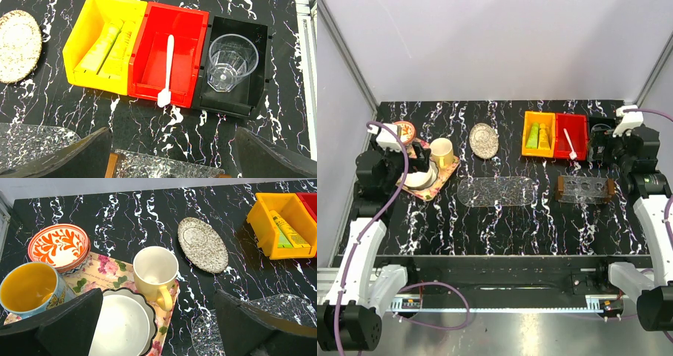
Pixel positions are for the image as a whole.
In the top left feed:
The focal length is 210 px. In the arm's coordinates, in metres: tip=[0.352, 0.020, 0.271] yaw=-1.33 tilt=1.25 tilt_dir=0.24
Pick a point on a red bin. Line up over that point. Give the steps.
Red bin: pixel (188, 33)
Spot straight below the gripper: (176, 165)
Error right in the image: about 0.028 m
Error up in the image: about 0.278 m
Image right, in the arm's axes = (cos(yaw), sin(yaw)) = (cos(-1.33), sin(-1.33)) = (0.238, -0.971)
Image up, in the arm's axes = (-sin(yaw), cos(yaw)) = (0.971, 0.238)
Move = error right * image right + error up * image up = 0.028 * (0.238, -0.971) + 0.278 * (0.971, 0.238) = (0.277, 0.039) m
New position = tip + move = (0.352, 0.020) + (0.277, 0.039) = (0.629, 0.059) m
Distance to move = sqrt(0.277^2 + 0.039^2) = 0.280 m
Already lined up (within 0.02 m)? 0.280 >= 0.02, so no
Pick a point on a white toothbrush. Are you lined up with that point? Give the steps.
White toothbrush: pixel (167, 70)
Spot straight below the gripper: (176, 165)
Error right in the image: about -0.017 m
Error up in the image: about 0.179 m
Image right, in the arm's axes = (cos(yaw), sin(yaw)) = (cos(-1.33), sin(-1.33)) = (0.238, -0.971)
Image up, in the arm's axes = (-sin(yaw), cos(yaw)) = (0.971, 0.238)
Move = error right * image right + error up * image up = -0.017 * (0.238, -0.971) + 0.179 * (0.971, 0.238) = (0.170, 0.059) m
New position = tip + move = (0.352, 0.020) + (0.170, 0.059) = (0.522, 0.079) m
Distance to move = sqrt(0.170^2 + 0.059^2) = 0.180 m
Lined up (within 0.02 m)? 0.180 >= 0.02, so no
